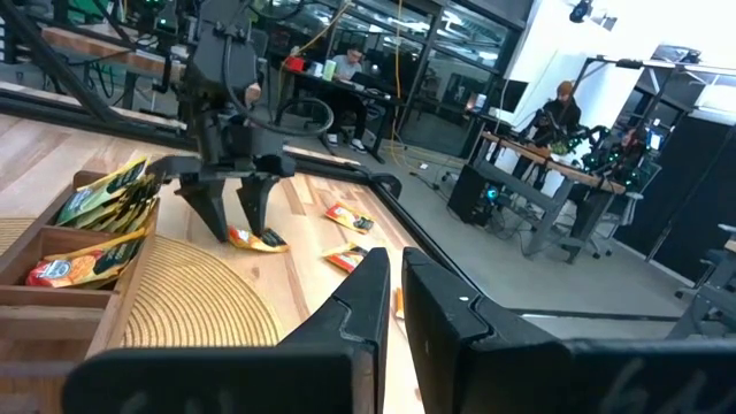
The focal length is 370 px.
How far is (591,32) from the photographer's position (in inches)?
167.68

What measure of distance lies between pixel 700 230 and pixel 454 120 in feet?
9.619

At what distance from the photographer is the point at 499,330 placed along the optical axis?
0.202 ft

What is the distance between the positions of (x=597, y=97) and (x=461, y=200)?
1.679 metres

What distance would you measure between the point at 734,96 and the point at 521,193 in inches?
107.83

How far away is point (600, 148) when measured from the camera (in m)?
3.261

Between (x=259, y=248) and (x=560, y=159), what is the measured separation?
333.5cm

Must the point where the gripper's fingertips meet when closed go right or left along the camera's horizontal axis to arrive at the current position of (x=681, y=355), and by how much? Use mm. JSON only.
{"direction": "right", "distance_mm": 20}

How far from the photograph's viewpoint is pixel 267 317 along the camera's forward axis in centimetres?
34.9

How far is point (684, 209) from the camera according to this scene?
413.6cm

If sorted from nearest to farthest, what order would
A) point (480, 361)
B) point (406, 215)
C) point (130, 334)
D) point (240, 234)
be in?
point (480, 361) < point (130, 334) < point (240, 234) < point (406, 215)

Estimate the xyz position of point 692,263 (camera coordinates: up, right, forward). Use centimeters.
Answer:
(-63.4, 357.2, 403.3)

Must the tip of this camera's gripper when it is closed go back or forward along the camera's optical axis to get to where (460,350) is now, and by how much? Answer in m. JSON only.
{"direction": "back", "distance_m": 0.046}

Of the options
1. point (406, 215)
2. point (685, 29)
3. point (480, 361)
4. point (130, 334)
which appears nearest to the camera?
point (480, 361)

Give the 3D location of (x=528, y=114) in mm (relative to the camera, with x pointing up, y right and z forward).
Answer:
(891, 1590, 3634)

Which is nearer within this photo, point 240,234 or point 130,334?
point 130,334

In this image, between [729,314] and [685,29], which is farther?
[685,29]

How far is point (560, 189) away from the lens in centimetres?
314.2

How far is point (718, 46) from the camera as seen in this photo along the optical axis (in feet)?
12.417

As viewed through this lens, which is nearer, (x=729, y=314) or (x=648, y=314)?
(x=729, y=314)

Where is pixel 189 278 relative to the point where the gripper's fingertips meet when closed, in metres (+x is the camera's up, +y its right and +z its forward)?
(-0.052, -0.182, 0.253)

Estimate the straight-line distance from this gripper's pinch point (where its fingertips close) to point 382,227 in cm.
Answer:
53.9

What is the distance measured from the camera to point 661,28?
13.140ft

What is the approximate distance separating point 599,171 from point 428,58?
2.379 meters

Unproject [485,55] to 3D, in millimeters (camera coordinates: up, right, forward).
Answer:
(1888, 1517, 4689)

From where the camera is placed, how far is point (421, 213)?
349.9 centimetres

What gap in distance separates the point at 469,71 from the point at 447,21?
660mm
